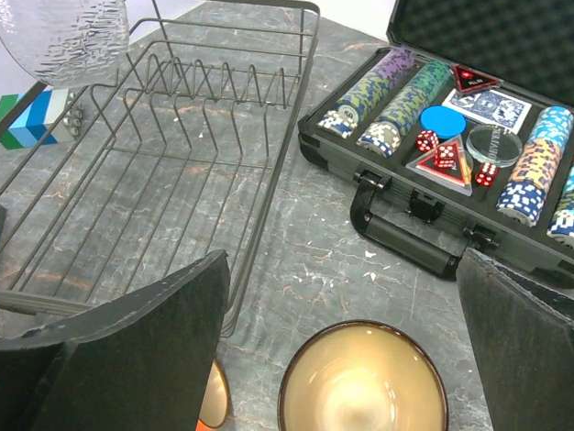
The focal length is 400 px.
Input: How far must the fingertips go to be at the tan bowl at column 361, row 382? I need it in meters. Reply in plain English.
Output: Right now, the tan bowl at column 361, row 382 is 0.195 m from the gripper tips.
